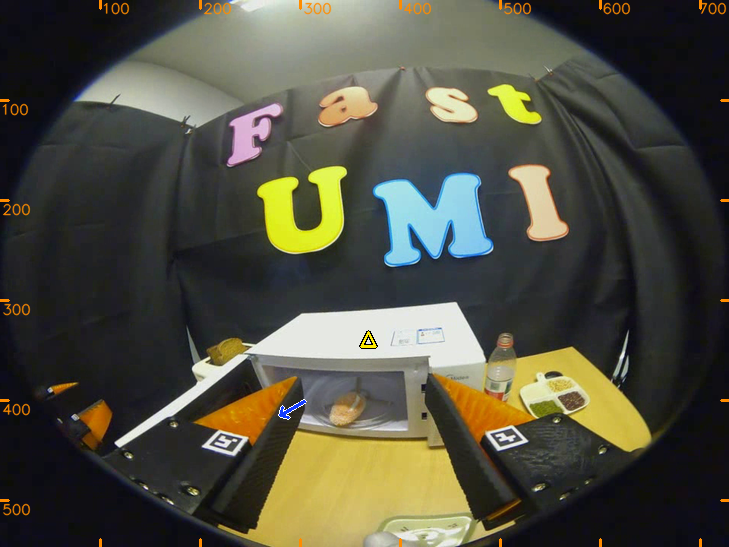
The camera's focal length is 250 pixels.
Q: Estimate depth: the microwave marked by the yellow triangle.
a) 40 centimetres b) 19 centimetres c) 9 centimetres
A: a
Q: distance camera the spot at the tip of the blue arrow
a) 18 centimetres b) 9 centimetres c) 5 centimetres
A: b
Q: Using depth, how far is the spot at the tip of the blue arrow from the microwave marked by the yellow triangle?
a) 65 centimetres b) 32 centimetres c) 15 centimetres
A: b
